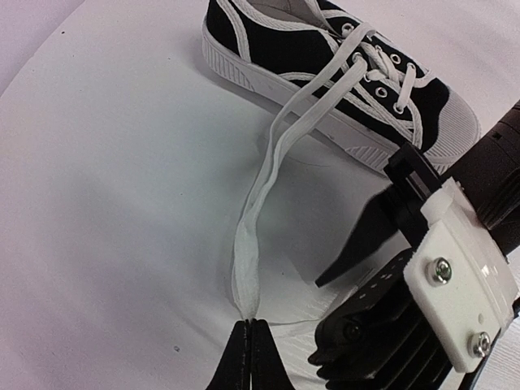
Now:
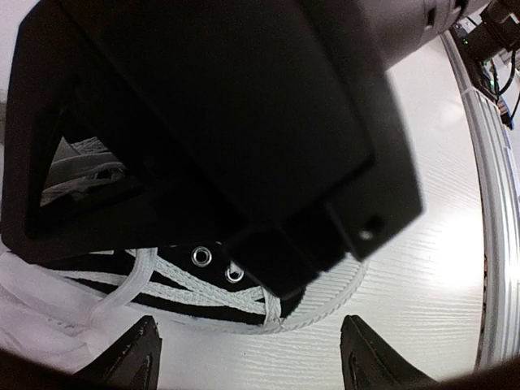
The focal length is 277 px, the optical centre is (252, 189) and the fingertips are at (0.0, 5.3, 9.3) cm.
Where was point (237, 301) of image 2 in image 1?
[397, 125]
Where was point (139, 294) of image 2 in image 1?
[343, 96]
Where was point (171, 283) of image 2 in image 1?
[362, 99]
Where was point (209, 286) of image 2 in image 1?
[383, 108]
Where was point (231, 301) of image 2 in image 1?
[393, 123]
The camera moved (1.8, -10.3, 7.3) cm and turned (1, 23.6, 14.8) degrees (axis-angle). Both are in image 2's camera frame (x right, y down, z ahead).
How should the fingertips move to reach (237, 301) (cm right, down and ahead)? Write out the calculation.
In image 1: (397, 125)
Lens distortion: too large to triangulate
Estimated depth ≈ 11.0 cm
Right of the camera ≈ -0.6 cm
Down from the camera ≈ 4.7 cm
Offset = (right, down, depth) − fingertips = (-0.6, 4.7, 11.0) − (0.0, 5.3, 9.3) = (-0.6, -0.6, 1.7) cm
Between the fingers? no
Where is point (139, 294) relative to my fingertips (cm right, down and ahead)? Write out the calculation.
In image 1: (343, 96)
Lens distortion: too large to triangulate
Estimated depth ≈ 10.0 cm
Right of the camera ≈ -4.5 cm
Down from the camera ≈ 4.2 cm
Offset = (right, down, depth) − fingertips = (-4.5, 4.2, 10.0) − (0.0, 5.3, 9.3) = (-4.5, -1.1, 0.7) cm
Between the fingers? maybe
